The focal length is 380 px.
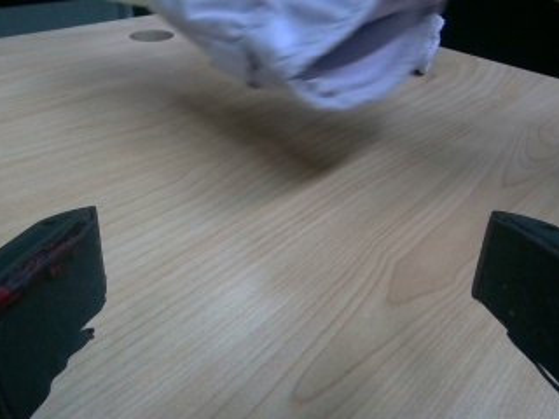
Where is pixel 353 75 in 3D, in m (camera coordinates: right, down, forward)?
(0.038, -0.069, 0.199)

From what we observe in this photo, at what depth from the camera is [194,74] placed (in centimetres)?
34.3

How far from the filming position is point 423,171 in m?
0.243

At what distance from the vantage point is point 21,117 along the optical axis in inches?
10.02

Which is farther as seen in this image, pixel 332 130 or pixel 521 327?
pixel 332 130

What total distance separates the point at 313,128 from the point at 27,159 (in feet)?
0.621

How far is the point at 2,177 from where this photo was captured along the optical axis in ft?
0.656

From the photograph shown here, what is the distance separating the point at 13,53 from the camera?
354mm

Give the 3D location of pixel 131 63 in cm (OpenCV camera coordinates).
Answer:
(-14.3, -14.1, 35.4)

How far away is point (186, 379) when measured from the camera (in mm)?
125

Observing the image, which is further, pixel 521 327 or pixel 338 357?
pixel 338 357

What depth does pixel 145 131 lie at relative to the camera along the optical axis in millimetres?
253

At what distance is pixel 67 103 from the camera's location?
27.8 centimetres

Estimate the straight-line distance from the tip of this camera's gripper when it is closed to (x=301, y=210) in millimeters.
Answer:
90

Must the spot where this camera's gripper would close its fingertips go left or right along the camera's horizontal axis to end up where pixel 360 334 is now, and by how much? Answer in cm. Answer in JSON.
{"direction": "right", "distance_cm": 2.8}

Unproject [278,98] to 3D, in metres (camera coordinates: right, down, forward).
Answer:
(-0.001, -0.092, 0.313)

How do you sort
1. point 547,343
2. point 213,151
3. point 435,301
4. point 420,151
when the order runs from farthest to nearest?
1. point 420,151
2. point 213,151
3. point 435,301
4. point 547,343

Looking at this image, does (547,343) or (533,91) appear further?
(533,91)

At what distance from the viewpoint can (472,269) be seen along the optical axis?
7.09 inches

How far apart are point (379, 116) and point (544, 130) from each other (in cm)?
12.4

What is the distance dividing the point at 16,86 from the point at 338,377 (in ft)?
1.081

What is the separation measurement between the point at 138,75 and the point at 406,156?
238mm

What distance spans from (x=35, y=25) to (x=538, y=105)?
5.388ft

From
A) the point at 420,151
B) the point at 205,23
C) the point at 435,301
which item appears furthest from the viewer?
the point at 420,151

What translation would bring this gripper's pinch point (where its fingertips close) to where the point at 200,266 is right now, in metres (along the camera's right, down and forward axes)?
(-0.037, 0.018, 0.051)

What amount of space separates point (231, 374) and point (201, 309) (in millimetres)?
29

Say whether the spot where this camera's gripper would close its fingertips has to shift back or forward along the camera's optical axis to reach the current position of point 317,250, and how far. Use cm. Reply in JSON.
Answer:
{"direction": "forward", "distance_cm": 6.7}
